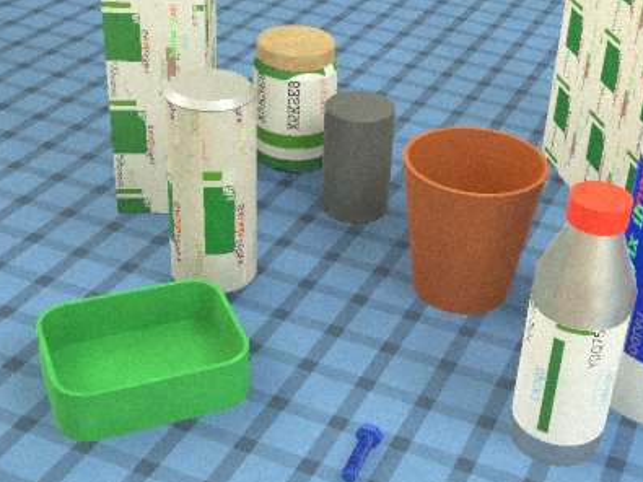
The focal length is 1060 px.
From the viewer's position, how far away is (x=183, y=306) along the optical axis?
2.107ft

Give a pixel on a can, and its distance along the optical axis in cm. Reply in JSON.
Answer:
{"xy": [212, 176], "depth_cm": 62.4}

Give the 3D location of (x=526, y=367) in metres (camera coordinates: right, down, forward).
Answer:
(0.105, 0.065, 0.540)

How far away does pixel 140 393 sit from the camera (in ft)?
1.833

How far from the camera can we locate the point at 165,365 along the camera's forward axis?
612 mm

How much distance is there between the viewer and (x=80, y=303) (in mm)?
615

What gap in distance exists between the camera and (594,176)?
2.496ft

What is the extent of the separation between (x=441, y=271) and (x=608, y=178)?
171 millimetres

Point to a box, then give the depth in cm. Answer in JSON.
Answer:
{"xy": [153, 0], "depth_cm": 67.1}

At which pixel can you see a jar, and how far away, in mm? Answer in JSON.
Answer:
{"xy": [293, 95], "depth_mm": 770}

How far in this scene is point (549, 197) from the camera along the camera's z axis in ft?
2.604

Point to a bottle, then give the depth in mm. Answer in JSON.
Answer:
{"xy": [575, 329], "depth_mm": 506}

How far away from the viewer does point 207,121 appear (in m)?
0.604

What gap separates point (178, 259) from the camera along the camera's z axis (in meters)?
0.665

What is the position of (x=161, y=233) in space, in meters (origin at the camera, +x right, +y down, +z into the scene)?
(-0.107, -0.005, 0.734)

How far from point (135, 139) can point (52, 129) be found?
160mm
